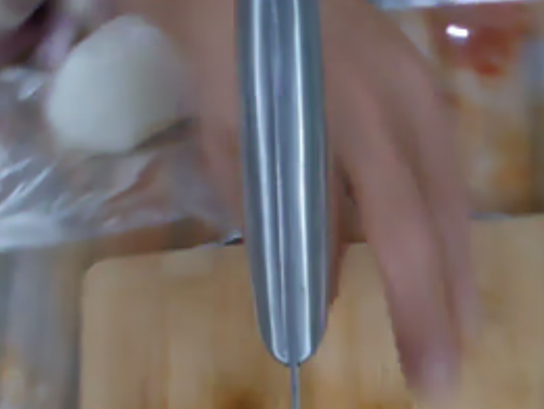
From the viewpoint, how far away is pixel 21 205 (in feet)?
1.451

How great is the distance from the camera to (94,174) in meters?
0.440

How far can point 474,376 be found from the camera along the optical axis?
36.6 centimetres

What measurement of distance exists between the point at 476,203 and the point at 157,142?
5.83 inches

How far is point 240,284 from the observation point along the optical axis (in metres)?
0.397

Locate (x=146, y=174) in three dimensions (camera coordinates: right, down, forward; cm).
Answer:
(-5.7, -1.4, 43.6)

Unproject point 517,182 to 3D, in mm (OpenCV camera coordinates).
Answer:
(106, -10, 406)

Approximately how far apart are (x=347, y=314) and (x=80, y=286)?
0.126 m

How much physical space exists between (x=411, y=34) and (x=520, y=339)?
0.503 feet

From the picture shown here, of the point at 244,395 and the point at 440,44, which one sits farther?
the point at 440,44

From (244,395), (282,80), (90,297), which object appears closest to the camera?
(282,80)

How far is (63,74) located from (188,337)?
0.131m

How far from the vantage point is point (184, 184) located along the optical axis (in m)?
0.431

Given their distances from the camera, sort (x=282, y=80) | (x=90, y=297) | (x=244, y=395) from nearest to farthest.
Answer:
(x=282, y=80) < (x=244, y=395) < (x=90, y=297)

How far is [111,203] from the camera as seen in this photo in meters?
0.434

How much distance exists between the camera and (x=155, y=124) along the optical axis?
440 mm

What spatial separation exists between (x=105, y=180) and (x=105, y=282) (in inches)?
2.09

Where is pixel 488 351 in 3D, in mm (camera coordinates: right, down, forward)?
(86, 58, 367)

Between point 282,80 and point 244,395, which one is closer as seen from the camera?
point 282,80

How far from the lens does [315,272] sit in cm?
16.1

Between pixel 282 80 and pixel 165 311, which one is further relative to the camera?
pixel 165 311

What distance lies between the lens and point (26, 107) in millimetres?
461
